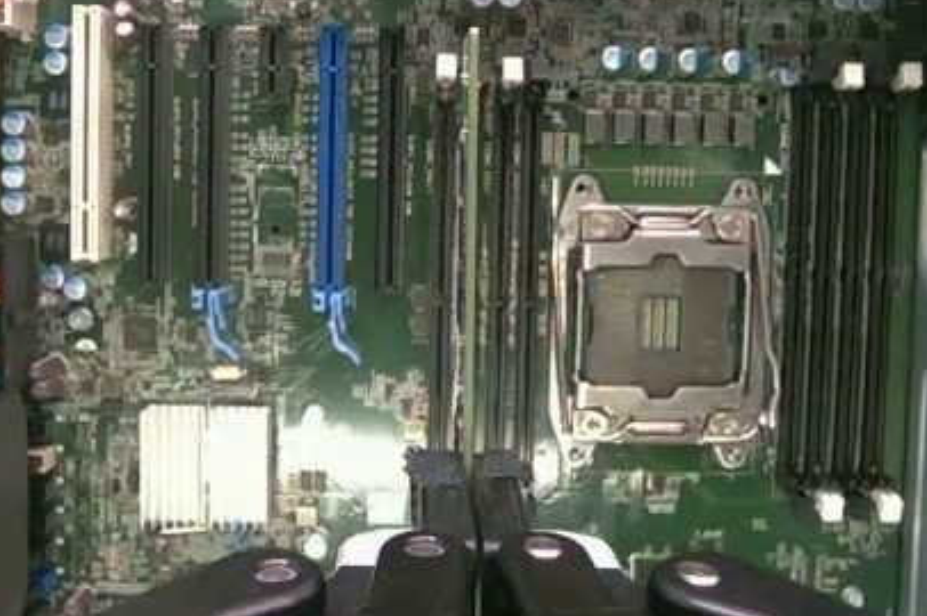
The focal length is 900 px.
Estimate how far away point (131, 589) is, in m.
0.320
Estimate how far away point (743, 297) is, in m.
0.312
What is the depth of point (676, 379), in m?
0.316
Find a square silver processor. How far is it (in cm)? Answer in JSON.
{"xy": [665, 347], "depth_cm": 31.5}
